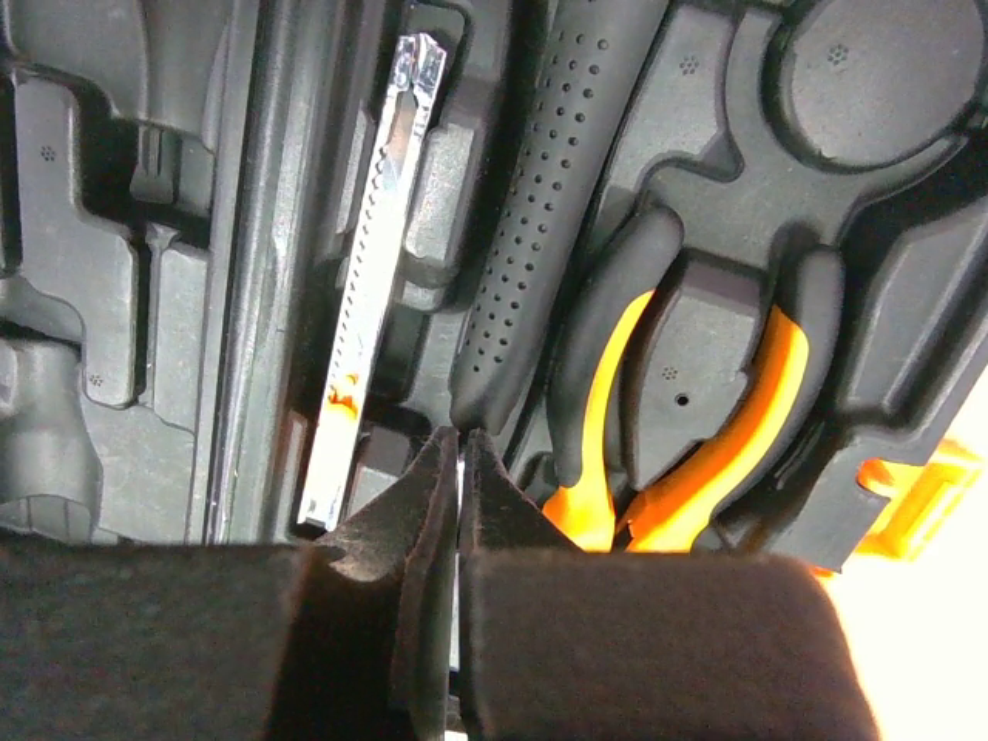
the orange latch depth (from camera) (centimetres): 16
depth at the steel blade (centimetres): 14
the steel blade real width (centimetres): 1
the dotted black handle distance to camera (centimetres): 13
